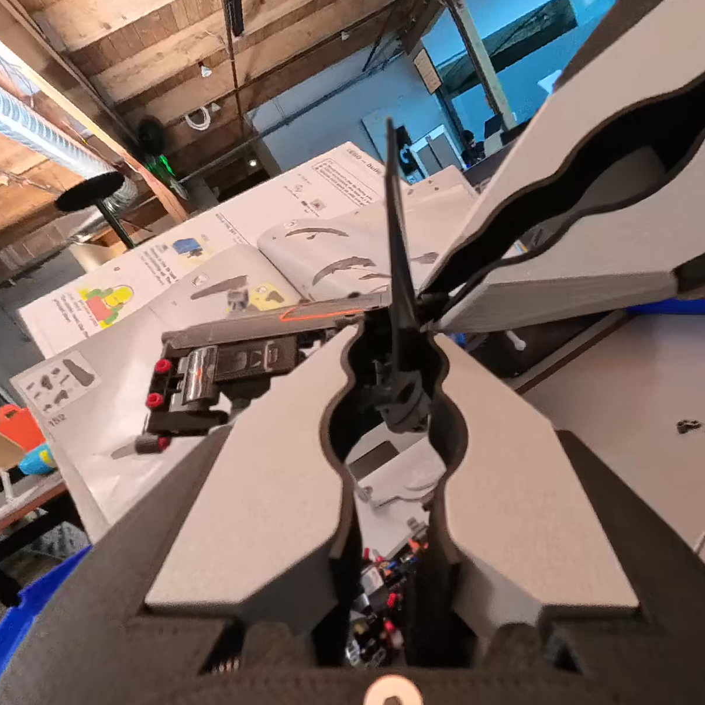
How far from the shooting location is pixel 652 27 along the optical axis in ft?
0.366

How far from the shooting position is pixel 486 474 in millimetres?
80

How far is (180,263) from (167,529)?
0.511 metres

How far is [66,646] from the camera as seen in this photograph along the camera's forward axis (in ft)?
0.196

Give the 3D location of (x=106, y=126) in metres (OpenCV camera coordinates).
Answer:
(-2.306, -2.121, 4.899)

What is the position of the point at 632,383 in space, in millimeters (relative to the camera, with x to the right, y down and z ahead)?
(296, 34, 468)

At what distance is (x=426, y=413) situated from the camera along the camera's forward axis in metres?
0.153

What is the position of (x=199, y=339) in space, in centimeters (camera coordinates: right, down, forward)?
(-5.9, -0.4, 19.4)

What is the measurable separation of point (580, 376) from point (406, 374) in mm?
473

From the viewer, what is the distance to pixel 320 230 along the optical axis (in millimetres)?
501

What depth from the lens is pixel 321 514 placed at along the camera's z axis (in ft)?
0.245

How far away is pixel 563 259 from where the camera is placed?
0.371ft

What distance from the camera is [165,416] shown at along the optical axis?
0.186 m

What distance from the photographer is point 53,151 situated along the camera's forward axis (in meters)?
4.203
